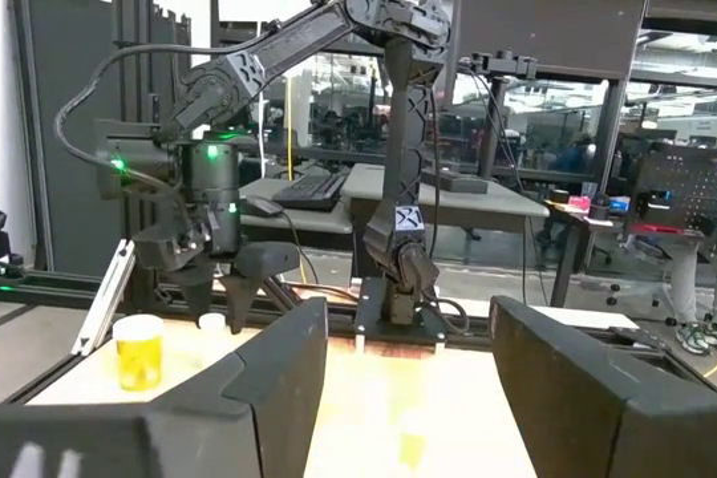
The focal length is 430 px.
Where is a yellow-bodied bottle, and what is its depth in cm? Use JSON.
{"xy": [137, 351], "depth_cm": 42.1}
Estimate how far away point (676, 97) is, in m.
3.399
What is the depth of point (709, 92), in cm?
337.2
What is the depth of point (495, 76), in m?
1.204
